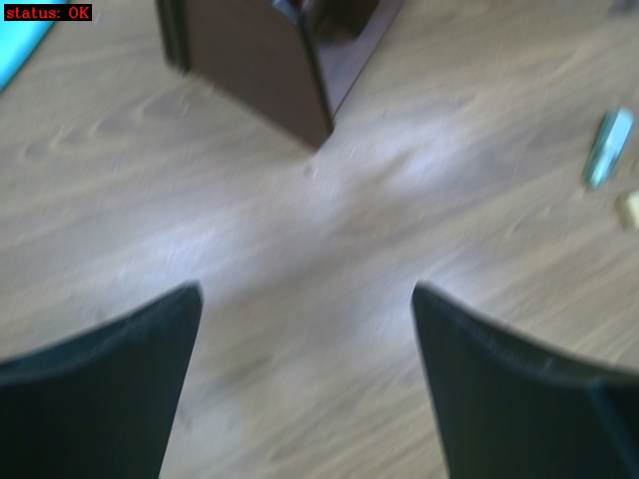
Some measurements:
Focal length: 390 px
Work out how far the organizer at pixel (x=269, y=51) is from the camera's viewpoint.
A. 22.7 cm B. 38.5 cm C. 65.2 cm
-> A. 22.7 cm
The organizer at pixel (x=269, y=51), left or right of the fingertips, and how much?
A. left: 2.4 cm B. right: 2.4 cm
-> A. left: 2.4 cm
